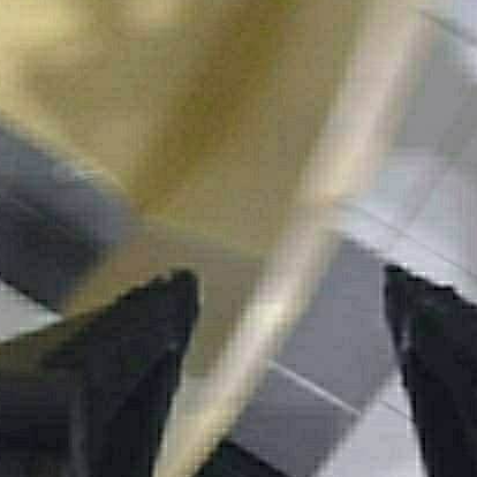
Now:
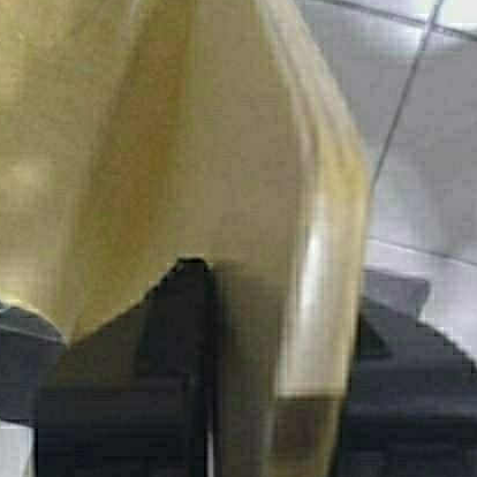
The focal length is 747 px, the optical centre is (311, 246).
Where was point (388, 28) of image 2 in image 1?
[474, 56]
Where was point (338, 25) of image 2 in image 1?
[432, 43]
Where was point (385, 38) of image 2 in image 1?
[471, 65]
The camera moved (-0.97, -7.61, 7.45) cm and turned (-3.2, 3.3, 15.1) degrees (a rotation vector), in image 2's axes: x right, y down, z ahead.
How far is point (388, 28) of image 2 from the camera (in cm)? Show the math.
Same point in image 1: (474, 56)
Lens distortion: small
Without the rotation = (474, 56) rotated by (3.2, -3.3, -15.1) degrees = (372, -18)
Parallax in y = -18 - 28 = -46 px
Pixels from centre = -18 - 246 = -264 px
Depth = (focal length · move down - pixels from centre · move ahead) / parallax = (747 · (-7.61) - (-264) · 7.45) / (-46) = (-5684.67 - (-1966.8)) / (-46) = -3717.87 / (-46) = 80.8 cm
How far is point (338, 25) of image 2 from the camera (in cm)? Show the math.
Same point in image 1: (432, 43)
Lens distortion: small
Without the rotation = (432, 43) rotated by (3.2, -3.3, -15.1) degrees = (327, -20)
Parallax in y = -20 - 25 = -45 px
Pixels from centre = -20 - 246 = -266 px
Depth = (focal length · move down - pixels from centre · move ahead) / parallax = (747 · (-7.61) - (-266) · 7.45) / (-45) = (-5684.67 - (-1981.7)) / (-45) = -3702.97 / (-45) = 82.3 cm
